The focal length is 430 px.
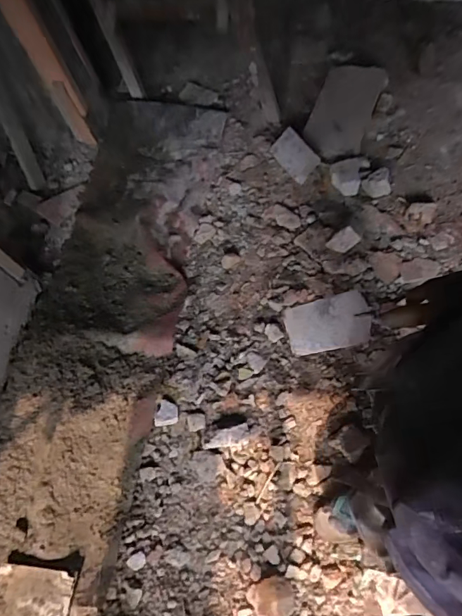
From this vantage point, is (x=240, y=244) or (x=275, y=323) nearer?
(x=275, y=323)

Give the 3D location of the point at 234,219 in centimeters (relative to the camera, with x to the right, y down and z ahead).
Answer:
(1.6, -37.2, 180.7)

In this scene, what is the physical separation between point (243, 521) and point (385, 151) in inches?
60.32

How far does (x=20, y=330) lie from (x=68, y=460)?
479 mm

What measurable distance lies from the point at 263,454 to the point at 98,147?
1.455 meters

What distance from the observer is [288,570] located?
114.4cm

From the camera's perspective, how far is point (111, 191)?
1889mm

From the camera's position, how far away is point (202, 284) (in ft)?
5.478

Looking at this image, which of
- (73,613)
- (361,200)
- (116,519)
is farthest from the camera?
(361,200)

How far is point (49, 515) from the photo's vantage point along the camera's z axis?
1.258 m

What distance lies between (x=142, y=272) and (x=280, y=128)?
91.7cm

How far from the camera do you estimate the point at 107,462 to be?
134.4cm

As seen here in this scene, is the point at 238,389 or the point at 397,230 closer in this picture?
the point at 238,389

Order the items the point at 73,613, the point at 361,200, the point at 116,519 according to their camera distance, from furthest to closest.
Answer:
the point at 361,200
the point at 116,519
the point at 73,613

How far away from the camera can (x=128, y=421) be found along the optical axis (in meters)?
1.407

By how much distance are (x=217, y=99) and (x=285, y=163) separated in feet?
1.865

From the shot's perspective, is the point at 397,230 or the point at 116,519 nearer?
the point at 116,519

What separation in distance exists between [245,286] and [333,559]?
3.036 ft

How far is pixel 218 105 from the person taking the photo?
2.050 meters

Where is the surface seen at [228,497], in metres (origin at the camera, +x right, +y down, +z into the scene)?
(-0.007, 0.548, 1.264)

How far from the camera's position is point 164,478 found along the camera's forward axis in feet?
4.300

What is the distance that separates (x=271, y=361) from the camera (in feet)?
4.782

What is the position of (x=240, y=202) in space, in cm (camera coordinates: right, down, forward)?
(4.3, -45.1, 183.5)
